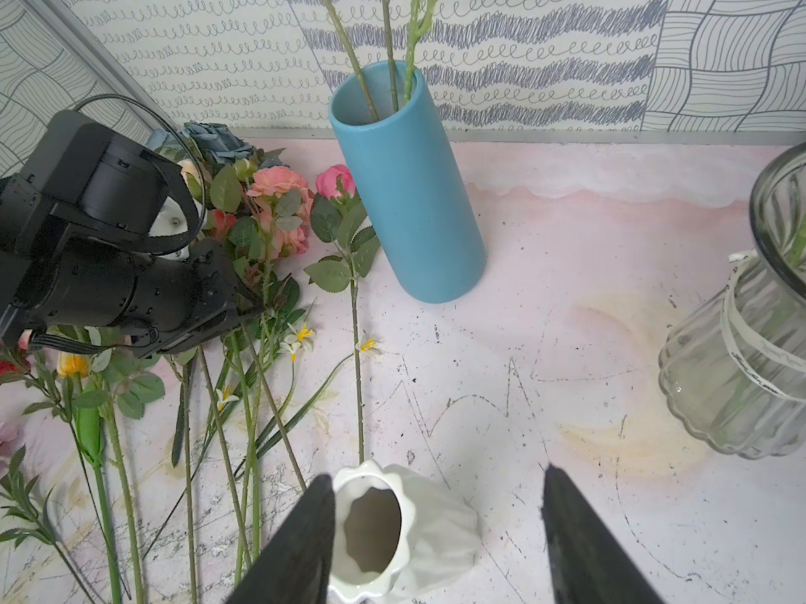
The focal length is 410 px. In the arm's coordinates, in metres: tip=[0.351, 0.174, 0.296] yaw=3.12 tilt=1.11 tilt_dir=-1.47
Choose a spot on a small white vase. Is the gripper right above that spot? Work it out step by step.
Small white vase: pixel (408, 536)
Spot straight below the gripper: (517, 556)
Offset right in the picture ~ -0.034 m
Offset up in the picture ~ -0.002 m
Picture right, in the arm's axes = (cos(yaw), sin(yaw)) = (cos(3.12), sin(3.12)) = (-1.000, 0.022)
Picture up, in the arm's axes = (-sin(yaw), cos(yaw)) = (-0.022, -1.000)
Move = offset right * picture right + offset up * picture up = -0.034 * (-1.000, 0.022) + (-0.002) * (-0.022, -1.000) = (0.034, 0.001) m
Target = tip + move = (0.351, 0.174) + (0.034, 0.001) = (0.385, 0.175) m
Length of the move = sqrt(0.034**2 + 0.001**2) = 0.034 m
Lined up (within 0.02 m)? 0.034 >= 0.02, so no
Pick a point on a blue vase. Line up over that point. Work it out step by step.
Blue vase: pixel (399, 159)
Spot straight below the gripper: (517, 556)
Offset right in the picture ~ -0.046 m
Offset up in the picture ~ 0.205 m
Picture right, in the arm's axes = (cos(yaw), sin(yaw)) = (cos(3.12), sin(3.12)) = (-1.000, 0.022)
Picture up, in the arm's axes = (-sin(yaw), cos(yaw)) = (-0.022, -1.000)
Move = offset right * picture right + offset up * picture up = -0.046 * (-1.000, 0.022) + 0.205 * (-0.022, -1.000) = (0.041, -0.206) m
Target = tip + move = (0.351, 0.174) + (0.041, -0.206) = (0.392, -0.032) m
Length of the move = sqrt(0.041**2 + (-0.206)**2) = 0.210 m
Lined up before moving (within 0.02 m)? 0.210 >= 0.02, so no
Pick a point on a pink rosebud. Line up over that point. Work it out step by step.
Pink rosebud: pixel (334, 184)
Spot straight below the gripper: (517, 556)
Offset right in the picture ~ -0.180 m
Offset up in the picture ~ 0.346 m
Picture right, in the arm's axes = (cos(yaw), sin(yaw)) = (cos(3.12), sin(3.12)) = (-1.000, 0.022)
Picture up, in the arm's axes = (-sin(yaw), cos(yaw)) = (-0.022, -1.000)
Move = offset right * picture right + offset up * picture up = -0.180 * (-1.000, 0.022) + 0.346 * (-0.022, -1.000) = (0.172, -0.350) m
Target = tip + move = (0.351, 0.174) + (0.172, -0.350) = (0.523, -0.176) m
Length of the move = sqrt(0.172**2 + (-0.350)**2) = 0.390 m
Lined up before moving (within 0.02 m)? 0.390 >= 0.02, so no
